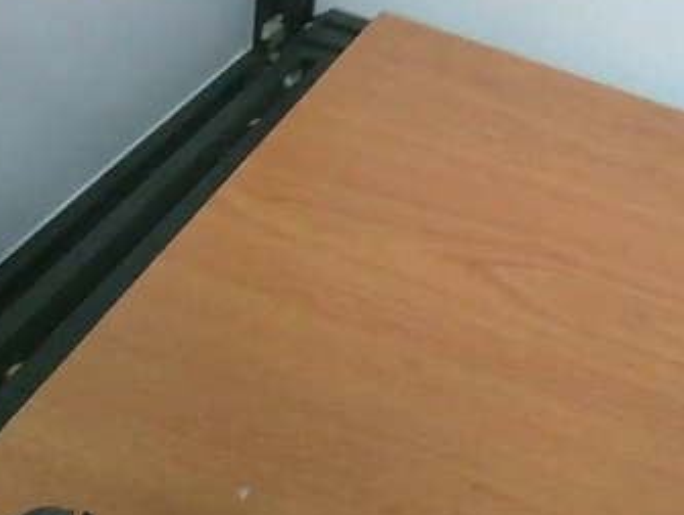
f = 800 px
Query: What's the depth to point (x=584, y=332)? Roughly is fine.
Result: Roughly 11 inches from the viewpoint.
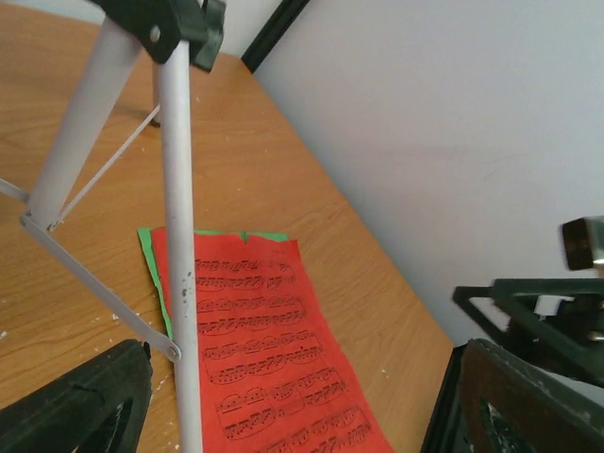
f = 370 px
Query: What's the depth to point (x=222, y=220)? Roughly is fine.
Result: Roughly 18 inches from the viewpoint.
